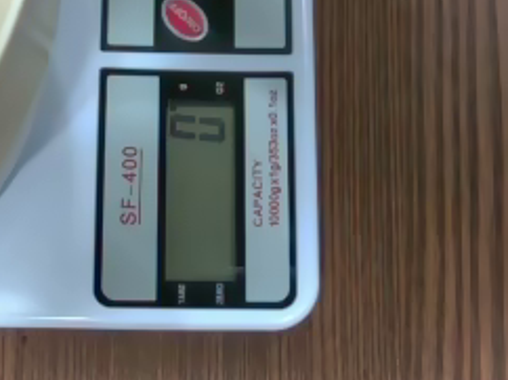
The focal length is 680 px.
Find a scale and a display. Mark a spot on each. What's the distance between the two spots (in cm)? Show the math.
Scale: pixel (143, 231), depth ≈ 19.1 cm
Display: pixel (198, 122), depth ≈ 19.5 cm
Difference in the image plane ≈ 3.5 cm
Depth difference = 19.5 - 19.1 = 0.4 cm
Total distance = √(difference in the image plane² + depth difference²) = √(3.5² + 0.4²) = 3.5 cm
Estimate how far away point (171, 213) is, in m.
0.191
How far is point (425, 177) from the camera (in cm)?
20.6
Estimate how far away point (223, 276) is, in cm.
18.9
